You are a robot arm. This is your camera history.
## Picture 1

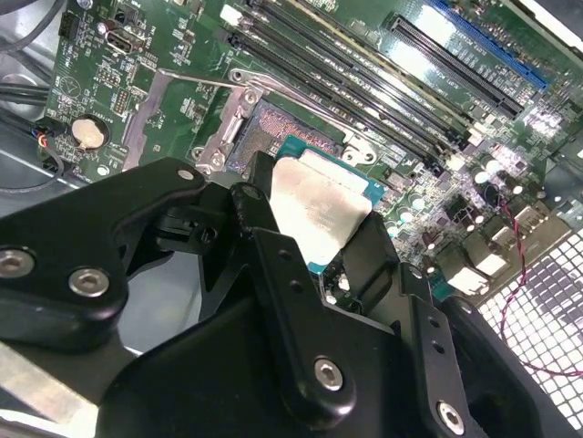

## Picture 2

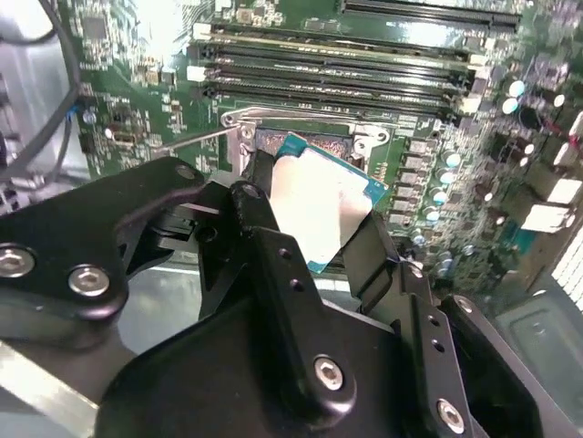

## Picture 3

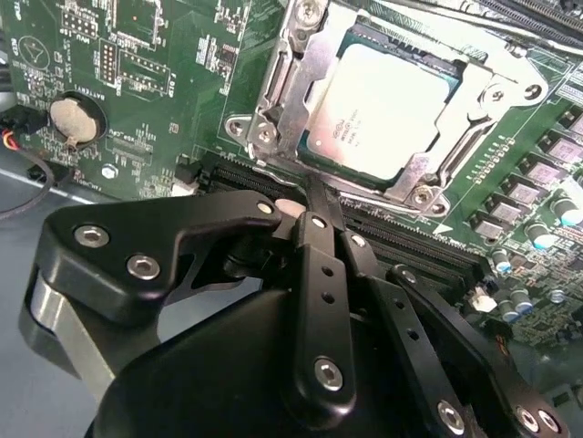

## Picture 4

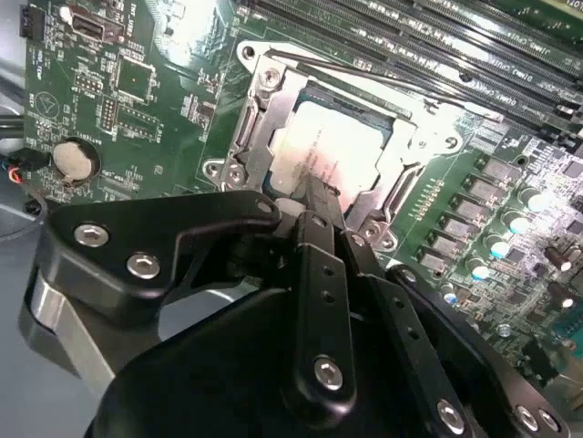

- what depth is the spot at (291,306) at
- 0.080 m
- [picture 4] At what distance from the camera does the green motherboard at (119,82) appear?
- 0.165 m
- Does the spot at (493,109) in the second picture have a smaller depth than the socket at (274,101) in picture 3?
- no
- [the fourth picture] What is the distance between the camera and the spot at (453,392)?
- 0.072 m
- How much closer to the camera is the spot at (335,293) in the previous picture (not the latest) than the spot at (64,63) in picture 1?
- 0.126 m
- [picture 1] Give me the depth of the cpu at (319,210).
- 0.142 m
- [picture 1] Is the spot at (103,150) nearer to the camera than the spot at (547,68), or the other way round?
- the spot at (547,68)
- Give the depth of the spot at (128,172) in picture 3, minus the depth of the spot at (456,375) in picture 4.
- 0.079 m
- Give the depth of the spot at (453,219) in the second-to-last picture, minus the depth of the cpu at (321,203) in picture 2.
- 0.023 m
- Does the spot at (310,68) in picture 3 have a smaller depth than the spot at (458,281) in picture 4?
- yes
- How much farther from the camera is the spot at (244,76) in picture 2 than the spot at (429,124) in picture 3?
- 0.074 m
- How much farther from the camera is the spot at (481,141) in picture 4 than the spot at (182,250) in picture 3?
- 0.070 m
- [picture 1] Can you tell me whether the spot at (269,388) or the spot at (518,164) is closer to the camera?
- the spot at (269,388)
